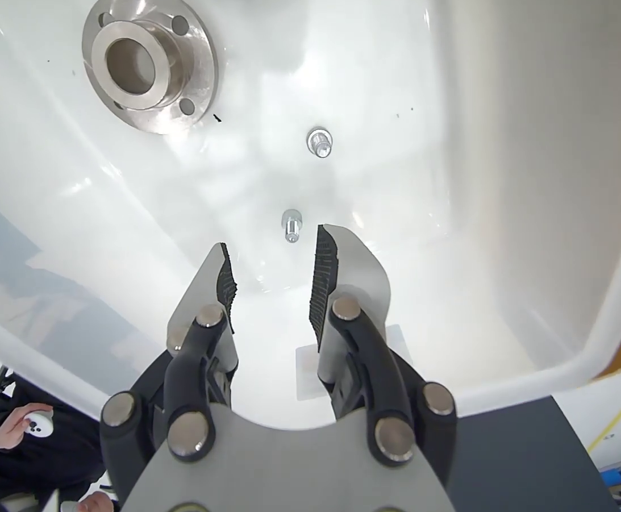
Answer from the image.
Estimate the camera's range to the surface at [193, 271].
19.0 cm

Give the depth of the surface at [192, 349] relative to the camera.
7.6 cm

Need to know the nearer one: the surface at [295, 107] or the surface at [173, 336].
the surface at [173, 336]

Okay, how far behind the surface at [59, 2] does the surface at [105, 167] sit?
4.6 cm

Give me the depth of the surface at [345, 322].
8.5 cm

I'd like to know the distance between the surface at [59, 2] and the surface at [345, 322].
16.9 cm

